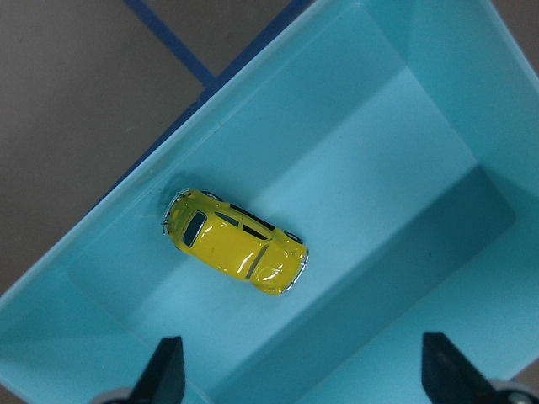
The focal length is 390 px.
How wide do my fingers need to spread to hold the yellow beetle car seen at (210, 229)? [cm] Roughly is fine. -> 5 centimetres
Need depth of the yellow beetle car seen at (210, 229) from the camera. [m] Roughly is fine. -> 0.27 metres
